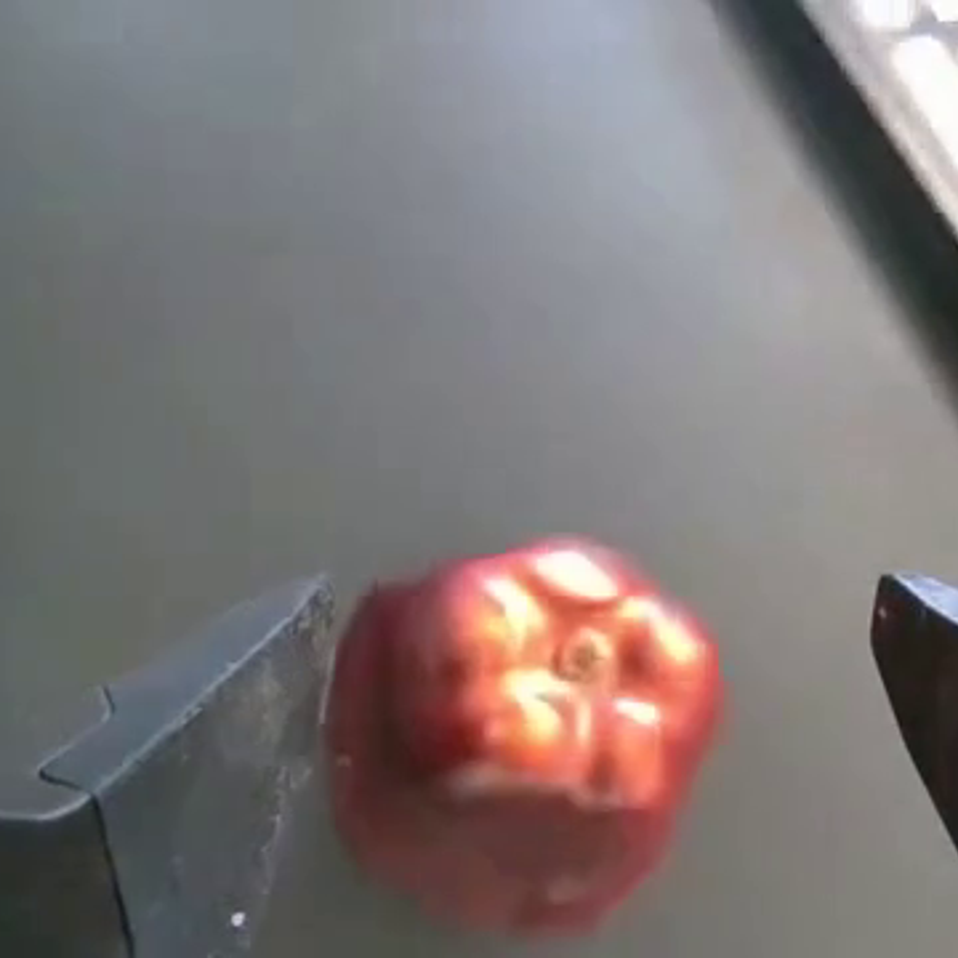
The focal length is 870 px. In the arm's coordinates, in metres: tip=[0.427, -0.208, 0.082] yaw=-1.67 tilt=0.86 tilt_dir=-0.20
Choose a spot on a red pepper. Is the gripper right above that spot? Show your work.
Red pepper: pixel (528, 693)
Where the gripper would land: (588, 689)
Error right in the picture ≈ -0.010 m
Error up in the picture ≈ -0.002 m
Picture right, in the arm's axes = (cos(yaw), sin(yaw)) = (cos(-1.67), sin(-1.67)) = (-0.099, -0.995)
Picture up, in the arm's axes = (-sin(yaw), cos(yaw)) = (0.995, -0.099)
Move = error right × picture right + error up × picture up = -0.010 × (-0.099, -0.995) + (-0.002) × (0.995, -0.099) = (-0.001, 0.010) m
New position = tip + move = (0.427, -0.208) + (-0.001, 0.010) = (0.426, -0.198) m
Distance to move = √((-0.001)² + 0.010²) = 0.010 m
Lined up (within 0.02 m)? 0.010 < 0.02, so yes
